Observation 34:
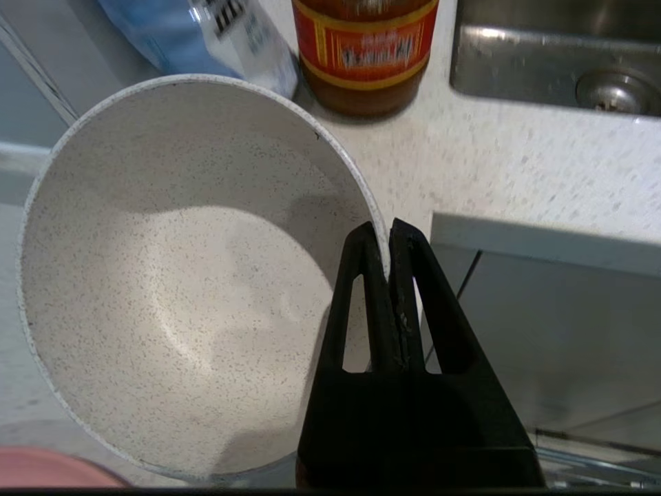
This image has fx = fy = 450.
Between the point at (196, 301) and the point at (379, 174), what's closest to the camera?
The point at (196, 301) is nearer the lens.
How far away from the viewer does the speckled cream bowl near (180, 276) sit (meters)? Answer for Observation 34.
It's about 0.196 meters away.
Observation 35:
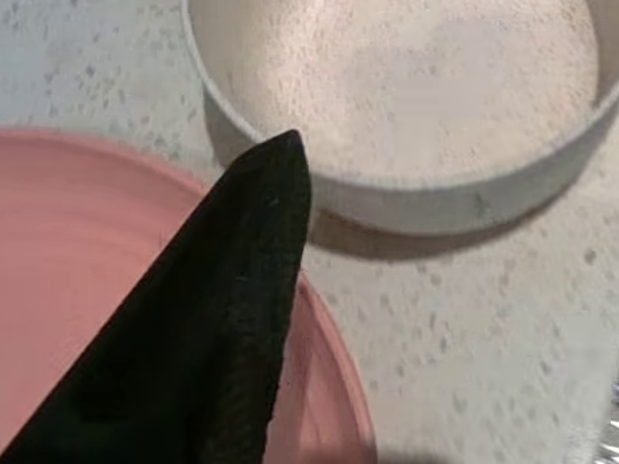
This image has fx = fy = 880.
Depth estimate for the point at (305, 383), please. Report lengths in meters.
I'd say 0.225 meters.
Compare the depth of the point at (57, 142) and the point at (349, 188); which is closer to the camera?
I'd say the point at (349, 188).
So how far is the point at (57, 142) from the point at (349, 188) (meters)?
It's about 0.088 meters.
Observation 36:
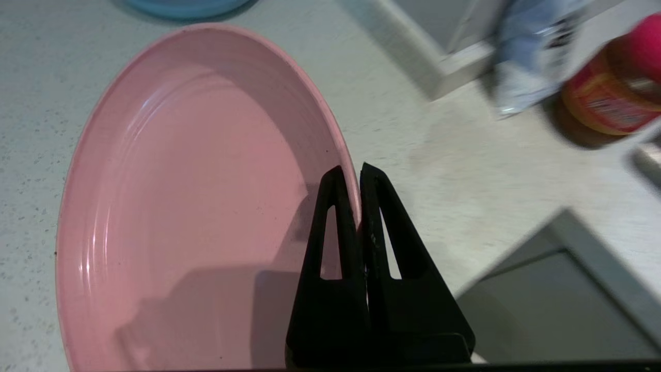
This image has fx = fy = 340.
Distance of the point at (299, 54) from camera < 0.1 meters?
no
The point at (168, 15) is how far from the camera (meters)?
0.350 meters or so.
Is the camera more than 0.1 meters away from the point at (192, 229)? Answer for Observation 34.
yes
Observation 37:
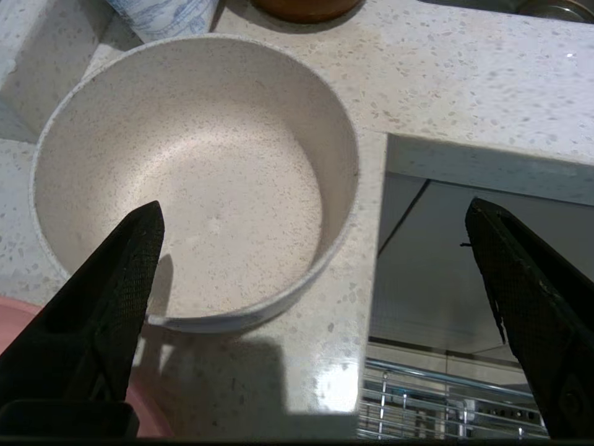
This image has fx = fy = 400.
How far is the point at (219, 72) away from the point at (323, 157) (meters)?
About 0.060 meters, straight-line.
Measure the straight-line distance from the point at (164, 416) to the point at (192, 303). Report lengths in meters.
Around 0.045 meters, point to point.
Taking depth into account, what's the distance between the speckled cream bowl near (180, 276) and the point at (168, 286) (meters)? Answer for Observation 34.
It's about 0.007 meters.
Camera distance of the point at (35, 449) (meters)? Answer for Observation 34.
It's 0.205 meters away.
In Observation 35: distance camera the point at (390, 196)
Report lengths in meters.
The point at (390, 196) sits about 0.212 meters away.
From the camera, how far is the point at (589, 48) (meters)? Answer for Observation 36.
It's roughly 0.381 meters from the lens.
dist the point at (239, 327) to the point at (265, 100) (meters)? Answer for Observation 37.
It's about 0.103 meters.
